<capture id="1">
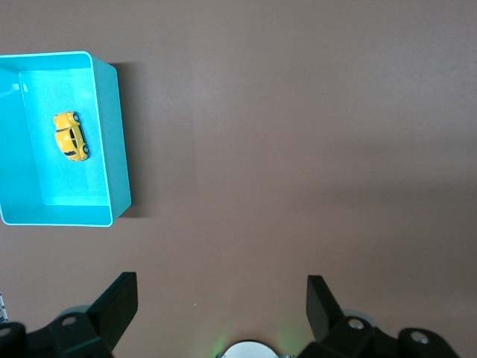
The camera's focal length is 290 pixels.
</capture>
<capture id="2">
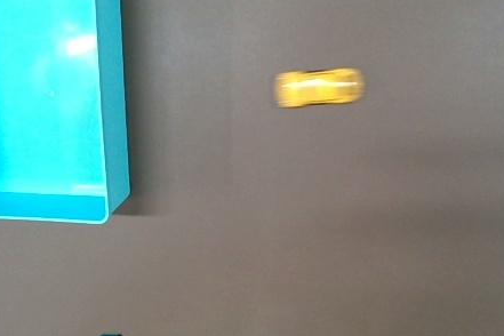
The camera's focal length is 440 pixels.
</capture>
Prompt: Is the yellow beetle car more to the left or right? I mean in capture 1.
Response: left

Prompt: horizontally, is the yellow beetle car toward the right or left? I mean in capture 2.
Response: right

